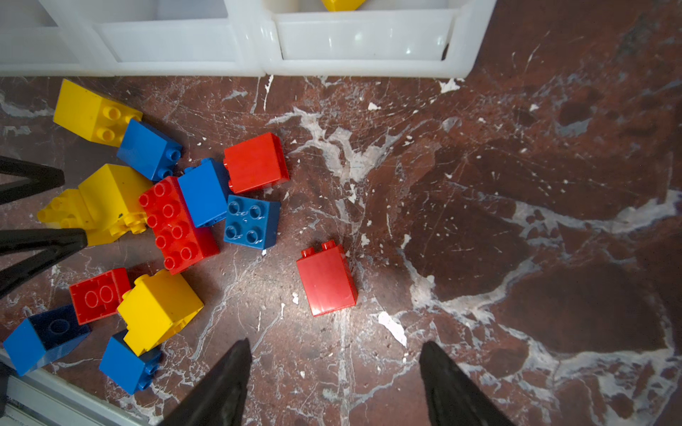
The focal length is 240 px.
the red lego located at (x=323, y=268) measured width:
3.3 centimeters
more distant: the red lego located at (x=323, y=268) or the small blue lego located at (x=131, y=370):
the small blue lego
